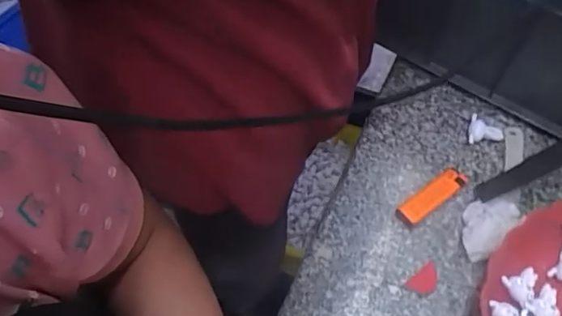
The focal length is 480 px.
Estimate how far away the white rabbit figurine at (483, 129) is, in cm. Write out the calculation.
Endpoints: (467, 132), (503, 132)
Actual size ≈ 3.8 cm
Size in pixels = 503 - 467 = 36 px
Depth = focal length · actual size / size in pixels = 480 · 3.8 / 36 = 50.7 cm
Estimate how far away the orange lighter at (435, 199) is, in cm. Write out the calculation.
Endpoints: (403, 218), (460, 173)
Actual size ≈ 7.3 cm
Size in pixels = √((460 - 403)² + (218 - 173)²) = 73 px
Depth = focal length · actual size / size in pixels = 480 · 7.3 / 73 = 48.0 cm
